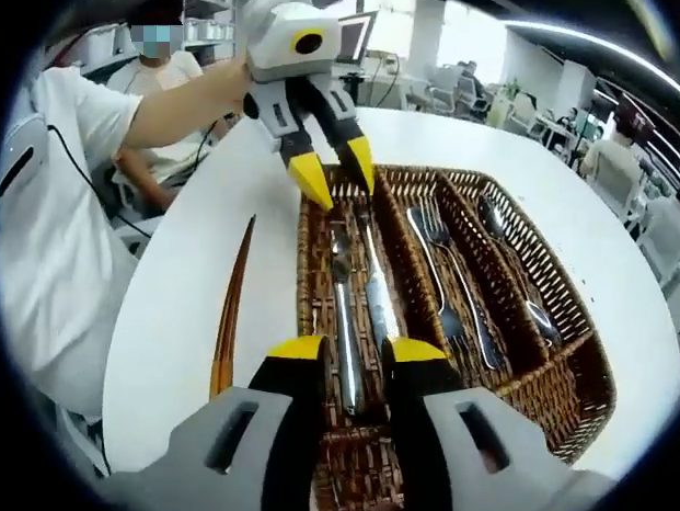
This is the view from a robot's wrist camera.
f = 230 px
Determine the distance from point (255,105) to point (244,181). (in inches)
6.1 in
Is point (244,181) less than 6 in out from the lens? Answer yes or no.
no
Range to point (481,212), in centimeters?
24.5 cm
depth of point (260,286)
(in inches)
7.9 in
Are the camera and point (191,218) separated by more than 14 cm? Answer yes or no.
yes
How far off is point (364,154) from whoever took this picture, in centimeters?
17.2 cm
